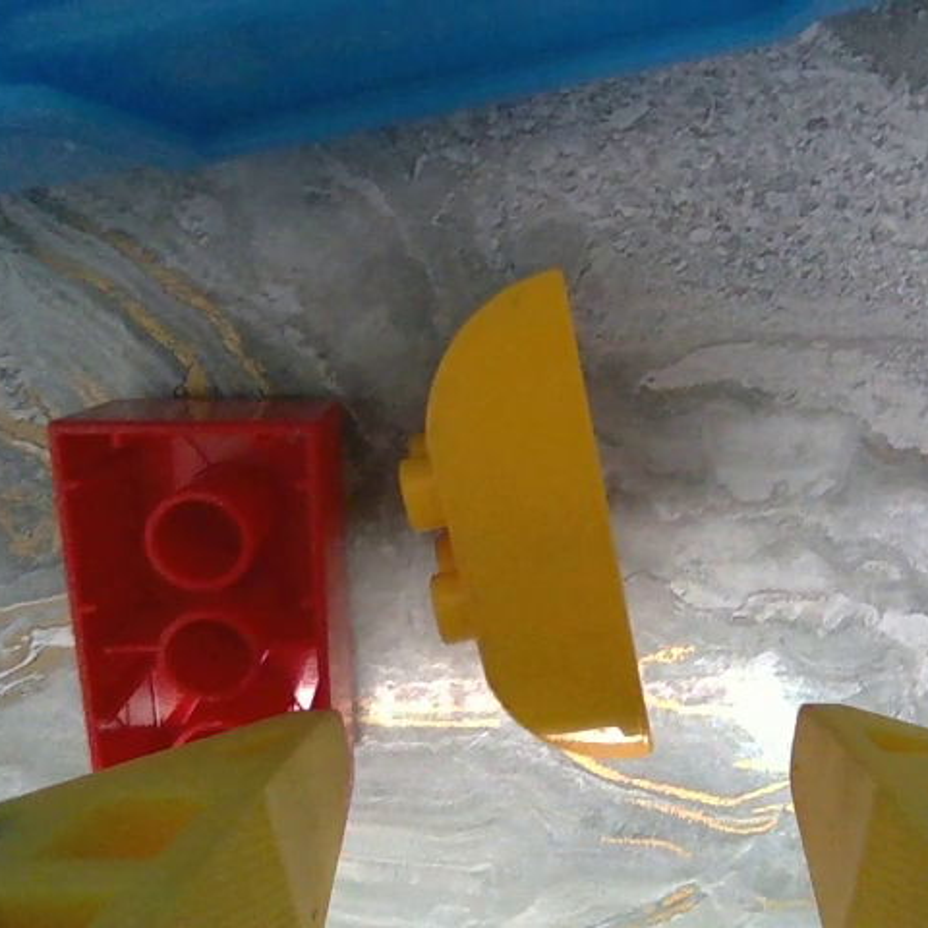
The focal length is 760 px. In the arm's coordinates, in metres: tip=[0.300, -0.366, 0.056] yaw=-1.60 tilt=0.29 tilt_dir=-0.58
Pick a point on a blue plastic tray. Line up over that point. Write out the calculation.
Blue plastic tray: at (51, 91)
Where the gripper would land: (561, 730)
Gap right in the image ~ -0.043 m
Gap up in the image ~ 0.069 m
Image right, in the arm's axes = (cos(yaw), sin(yaw)) = (cos(-1.60), sin(-1.60)) = (-0.029, -1.000)
Image up, in the arm's axes = (-sin(yaw), cos(yaw)) = (1.000, -0.029)
Move = gap right * image right + gap up * image up = -0.043 * (-0.029, -1.000) + 0.069 * (1.000, -0.029) = (0.070, 0.041) m
Goal = tip + move = (0.300, -0.366) + (0.070, 0.041) = (0.370, -0.325) m
Length of the move = sqrt(0.070**2 + 0.041**2) = 0.081 m
Lined up before the move (within 0.02 m)? 0.081 >= 0.02, so no
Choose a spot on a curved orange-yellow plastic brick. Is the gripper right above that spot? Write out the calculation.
Curved orange-yellow plastic brick: at (501, 472)
Where the gripper would land: (561, 730)
Gap right in the image ~ -0.008 m
Gap up in the image ~ 0.034 m
Image right, in the arm's axes = (cos(yaw), sin(yaw)) = (cos(-1.60), sin(-1.60)) = (-0.029, -1.000)
Image up, in the arm's axes = (-sin(yaw), cos(yaw)) = (1.000, -0.029)
Move = gap right * image right + gap up * image up = -0.008 * (-0.029, -1.000) + 0.034 * (1.000, -0.029) = (0.034, 0.007) m
Goal = tip + move = (0.300, -0.366) + (0.034, 0.007) = (0.334, -0.359) m
Length of the move = sqrt(0.034**2 + 0.007**2) = 0.035 m
Lined up (within 0.02 m)? 0.035 >= 0.02, so no
